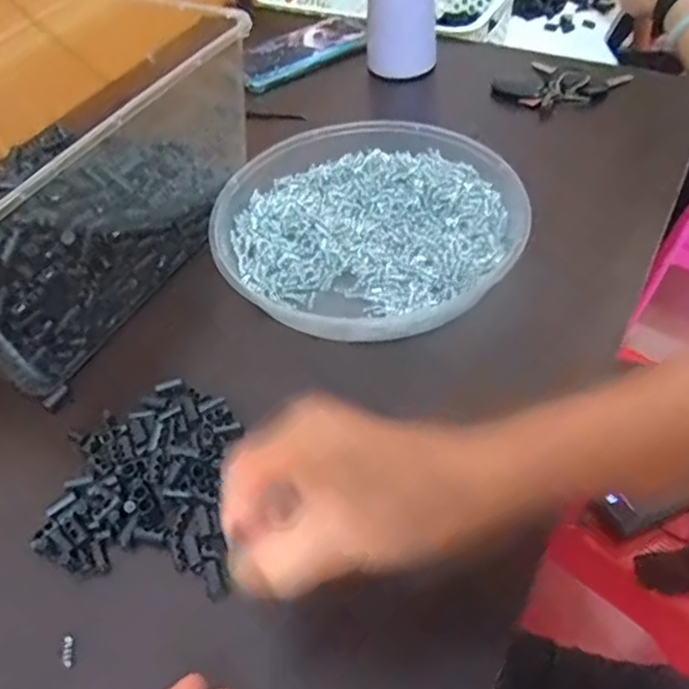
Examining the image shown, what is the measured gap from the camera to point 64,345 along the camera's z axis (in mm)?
426

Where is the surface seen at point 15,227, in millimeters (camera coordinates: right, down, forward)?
(-198, -70, 382)

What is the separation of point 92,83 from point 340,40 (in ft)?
0.917

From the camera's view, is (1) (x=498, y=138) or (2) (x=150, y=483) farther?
(1) (x=498, y=138)

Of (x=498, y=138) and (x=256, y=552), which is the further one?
(x=498, y=138)

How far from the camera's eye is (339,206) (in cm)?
52.9

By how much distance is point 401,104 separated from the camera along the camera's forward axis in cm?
70.3

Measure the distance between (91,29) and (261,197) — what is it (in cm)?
32.5

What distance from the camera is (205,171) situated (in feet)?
1.831

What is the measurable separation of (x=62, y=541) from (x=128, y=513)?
37 millimetres

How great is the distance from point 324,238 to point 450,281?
0.355 feet

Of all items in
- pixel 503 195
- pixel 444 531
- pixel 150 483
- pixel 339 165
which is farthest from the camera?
pixel 339 165

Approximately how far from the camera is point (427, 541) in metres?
0.240

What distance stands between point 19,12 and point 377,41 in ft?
1.175

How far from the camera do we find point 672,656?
0.615 meters

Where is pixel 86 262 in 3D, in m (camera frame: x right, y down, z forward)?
(-0.169, -0.054, 0.418)

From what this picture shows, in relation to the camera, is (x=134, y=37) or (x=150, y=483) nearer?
(x=150, y=483)

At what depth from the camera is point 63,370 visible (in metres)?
0.434

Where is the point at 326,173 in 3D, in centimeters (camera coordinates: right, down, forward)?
(-1.5, -14.9, 55.5)

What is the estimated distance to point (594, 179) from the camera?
65.5 centimetres

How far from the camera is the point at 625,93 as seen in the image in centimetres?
63.6

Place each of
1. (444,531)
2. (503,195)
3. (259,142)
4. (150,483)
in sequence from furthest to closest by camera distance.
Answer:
(259,142), (503,195), (150,483), (444,531)

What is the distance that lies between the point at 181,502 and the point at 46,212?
7.70 inches
